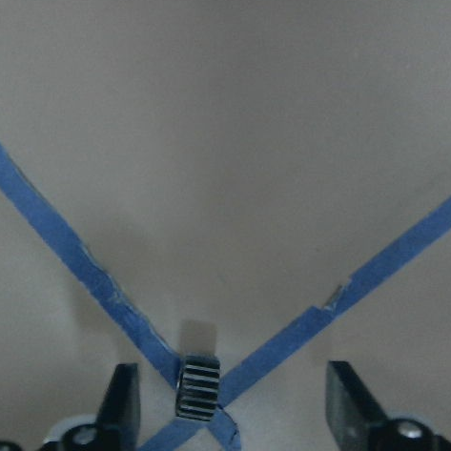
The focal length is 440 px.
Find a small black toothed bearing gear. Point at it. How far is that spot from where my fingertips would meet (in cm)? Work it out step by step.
Where the fingertips would meet: at (231, 382), depth ≈ 16.0 cm
Small black toothed bearing gear: at (199, 375), depth ≈ 15.5 cm
Forward = object depth - fingertip depth = 15.5 - 16.0 = -0.5 cm
Right of the fingertips ≈ -1.1 cm
Down from the fingertips ≈ -0.5 cm
Total distance = sqrt(forward^2 + right^2 + down^2) = sqrt((-0.5)^2 + (-1.1)^2 + (-0.5)^2) = 1.3 cm
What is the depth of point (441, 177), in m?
0.16
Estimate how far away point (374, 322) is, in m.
0.17
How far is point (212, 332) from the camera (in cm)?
16.1
